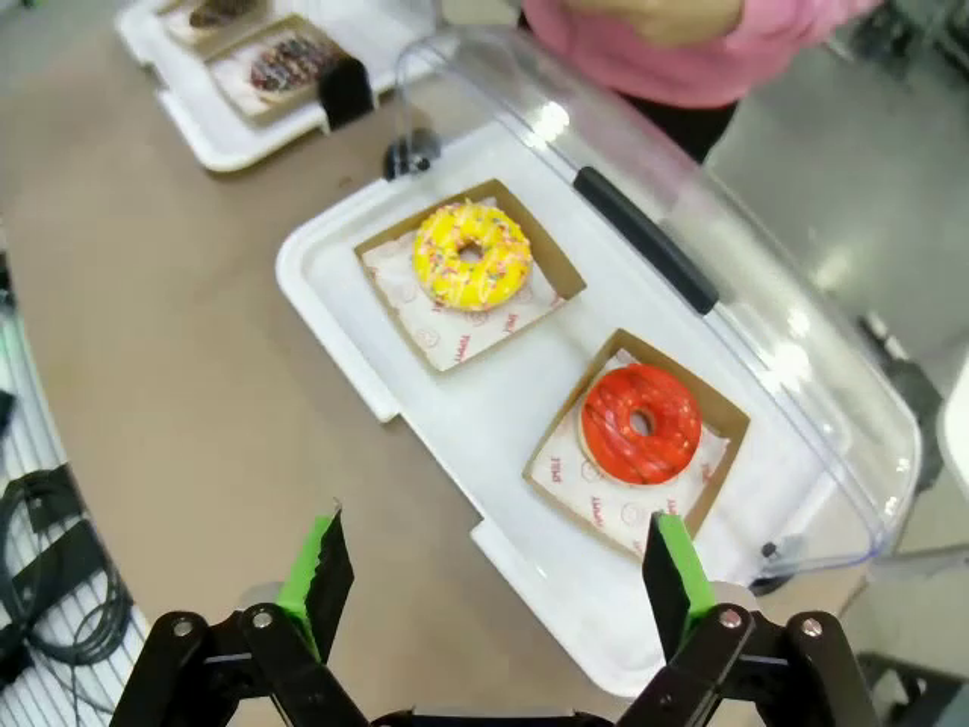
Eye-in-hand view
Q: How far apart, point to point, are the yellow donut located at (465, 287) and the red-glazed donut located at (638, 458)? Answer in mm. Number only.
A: 181
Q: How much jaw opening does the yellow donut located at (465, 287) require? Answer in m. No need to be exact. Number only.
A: 0.09
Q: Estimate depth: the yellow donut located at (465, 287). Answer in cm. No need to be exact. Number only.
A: 42
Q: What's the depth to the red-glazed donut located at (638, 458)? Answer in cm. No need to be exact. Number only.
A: 38
